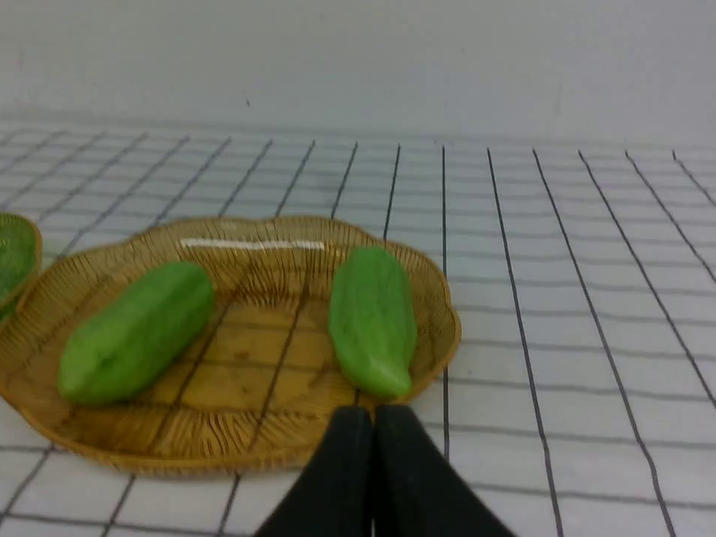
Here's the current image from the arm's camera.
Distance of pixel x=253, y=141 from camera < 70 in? yes
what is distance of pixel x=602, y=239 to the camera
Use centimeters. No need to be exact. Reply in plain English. The camera sees pixel x=602, y=239 at a depth of 56 cm.
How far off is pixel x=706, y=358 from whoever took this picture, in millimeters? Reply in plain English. Seen from the camera, pixel x=706, y=358 lies at a depth of 415 mm.
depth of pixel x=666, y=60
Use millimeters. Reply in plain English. Pixel x=666, y=60 is at a depth of 711 mm.
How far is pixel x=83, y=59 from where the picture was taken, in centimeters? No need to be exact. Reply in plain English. In camera coordinates, pixel x=83, y=59 has a depth of 78 cm.
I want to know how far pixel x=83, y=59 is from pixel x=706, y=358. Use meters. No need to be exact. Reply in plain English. As the crow flies, pixel x=83, y=59 to pixel x=706, y=358 is 0.70 m.
